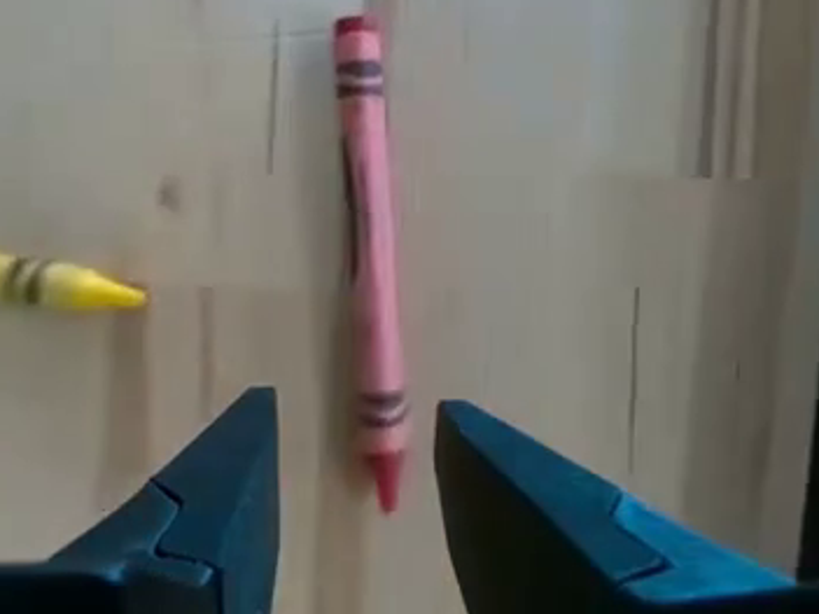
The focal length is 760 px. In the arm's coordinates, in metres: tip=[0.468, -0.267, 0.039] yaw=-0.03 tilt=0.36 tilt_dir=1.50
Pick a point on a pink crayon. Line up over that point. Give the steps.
Pink crayon: at (381, 405)
Going straight down, the gripper lands at: (353, 392)
Error right in the image ~ 0.005 m
Error up in the image ~ -0.002 m
Image right, in the arm's axes = (cos(yaw), sin(yaw)) = (cos(-0.03), sin(-0.03)) = (1.000, -0.030)
Image up, in the arm's axes = (-sin(yaw), cos(yaw)) = (0.030, 1.000)
Move = error right * image right + error up * image up = 0.005 * (1.000, -0.030) + (-0.002) * (0.030, 1.000) = (0.005, -0.002) m
New position = tip + move = (0.468, -0.267) + (0.005, -0.002) = (0.473, -0.269) m
Length of the move = sqrt(0.005**2 + (-0.002)**2) = 0.005 m
Already lined up (within 0.02 m)? 0.005 < 0.02, so yes
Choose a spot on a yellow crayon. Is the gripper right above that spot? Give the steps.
Yellow crayon: at (3, 276)
Going straight down, the gripper lands at: (353, 392)
Error right in the image ~ -0.069 m
Error up in the image ~ 0.023 m
Image right, in the arm's axes = (cos(yaw), sin(yaw)) = (cos(-0.03), sin(-0.03)) = (1.000, -0.030)
Image up, in the arm's axes = (-sin(yaw), cos(yaw)) = (0.030, 1.000)
Move = error right * image right + error up * image up = -0.069 * (1.000, -0.030) + 0.023 * (0.030, 1.000) = (-0.068, 0.025) m
New position = tip + move = (0.468, -0.267) + (-0.068, 0.025) = (0.400, -0.242) m
Length of the move = sqrt((-0.068)**2 + 0.025**2) = 0.072 m
Lined up (within 0.02 m)? 0.072 >= 0.02, so no
